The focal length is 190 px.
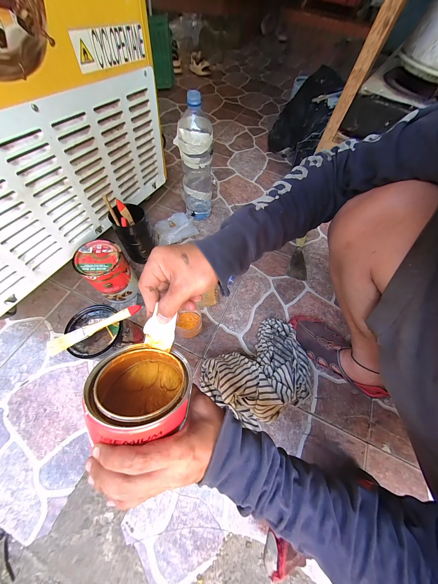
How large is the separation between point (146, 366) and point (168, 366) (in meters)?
0.031

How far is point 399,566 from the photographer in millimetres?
162

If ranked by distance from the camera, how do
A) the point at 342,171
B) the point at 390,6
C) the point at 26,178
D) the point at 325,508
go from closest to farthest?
the point at 325,508 → the point at 342,171 → the point at 26,178 → the point at 390,6

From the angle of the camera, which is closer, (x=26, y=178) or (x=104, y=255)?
(x=26, y=178)

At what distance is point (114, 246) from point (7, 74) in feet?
0.876

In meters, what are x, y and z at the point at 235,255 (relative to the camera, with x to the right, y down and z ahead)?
(0.019, -0.040, 0.218)

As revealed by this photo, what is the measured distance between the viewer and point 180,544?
1.130 feet

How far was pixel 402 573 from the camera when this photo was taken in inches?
6.31

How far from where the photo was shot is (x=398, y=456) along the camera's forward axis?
0.418m

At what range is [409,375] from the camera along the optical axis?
0.251 metres

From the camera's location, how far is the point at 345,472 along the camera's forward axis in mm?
396

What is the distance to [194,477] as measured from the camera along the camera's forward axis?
0.613 feet

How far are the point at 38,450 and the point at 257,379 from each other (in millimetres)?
462

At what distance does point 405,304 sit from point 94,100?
1.979ft

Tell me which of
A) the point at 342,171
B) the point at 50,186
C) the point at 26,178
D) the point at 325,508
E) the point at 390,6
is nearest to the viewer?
the point at 325,508

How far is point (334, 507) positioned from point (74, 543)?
1.511 feet

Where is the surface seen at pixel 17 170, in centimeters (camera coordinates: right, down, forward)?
(-32.3, -19.6, 31.3)

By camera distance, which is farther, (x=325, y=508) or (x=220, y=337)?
(x=220, y=337)

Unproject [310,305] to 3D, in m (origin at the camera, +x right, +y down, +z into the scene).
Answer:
(0.265, 0.038, 0.564)

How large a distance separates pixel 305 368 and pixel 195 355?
0.254 metres

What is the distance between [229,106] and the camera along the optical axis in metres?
1.146

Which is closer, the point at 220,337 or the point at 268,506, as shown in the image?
the point at 268,506

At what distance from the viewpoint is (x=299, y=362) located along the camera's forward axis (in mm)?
433
